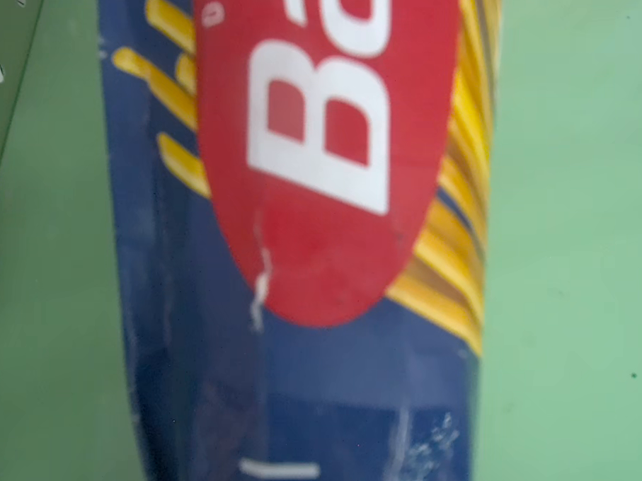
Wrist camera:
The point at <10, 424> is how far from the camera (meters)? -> 0.118
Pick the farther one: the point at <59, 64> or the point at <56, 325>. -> point at <59, 64>
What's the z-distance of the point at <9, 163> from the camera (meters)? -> 0.144
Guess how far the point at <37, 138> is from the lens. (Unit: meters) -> 0.148
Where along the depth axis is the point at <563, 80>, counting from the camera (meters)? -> 0.165
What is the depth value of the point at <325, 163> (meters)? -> 0.054
